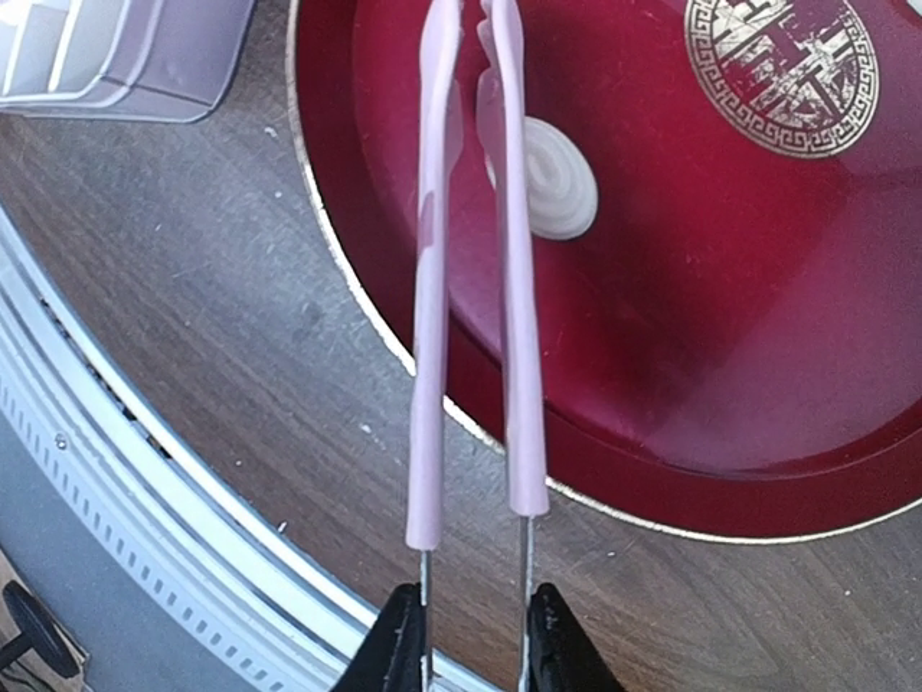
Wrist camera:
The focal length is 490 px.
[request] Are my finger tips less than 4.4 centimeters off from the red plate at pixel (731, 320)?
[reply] No.
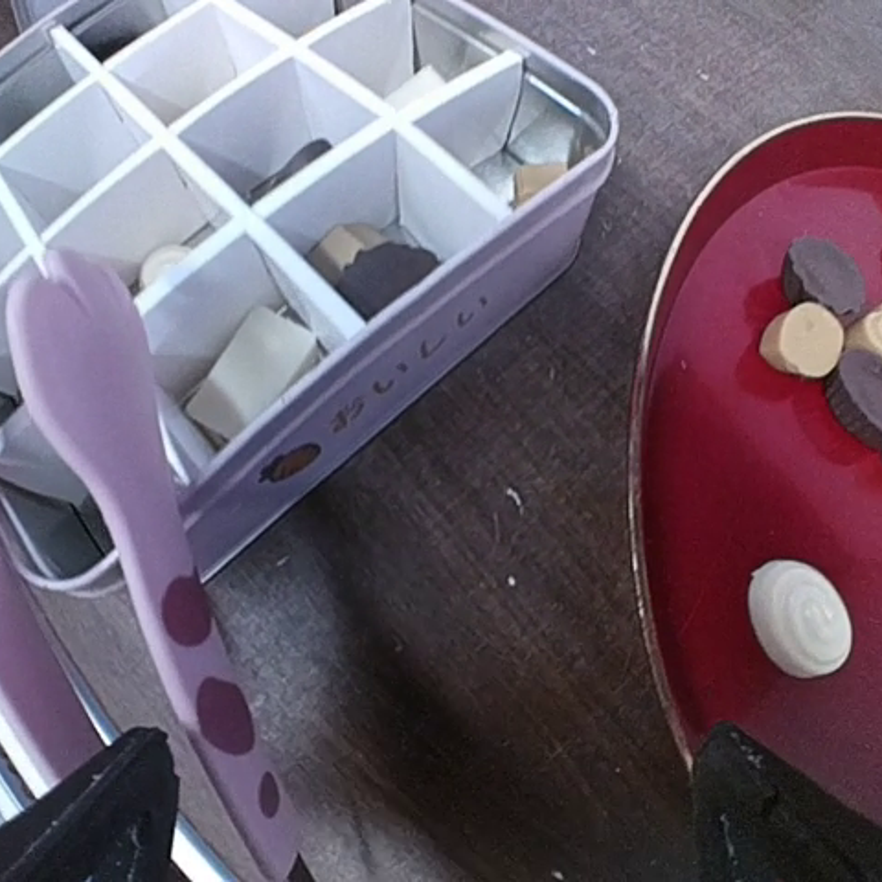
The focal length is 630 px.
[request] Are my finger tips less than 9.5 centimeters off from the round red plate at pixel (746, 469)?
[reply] No.
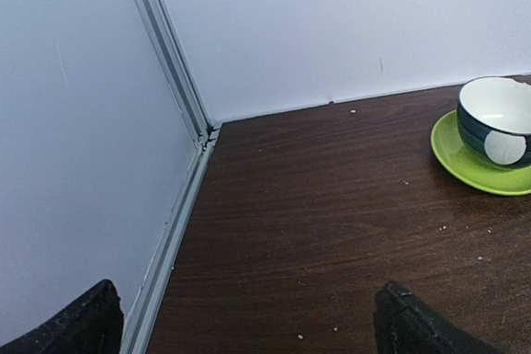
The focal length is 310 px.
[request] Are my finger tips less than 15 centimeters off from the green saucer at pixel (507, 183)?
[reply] No.
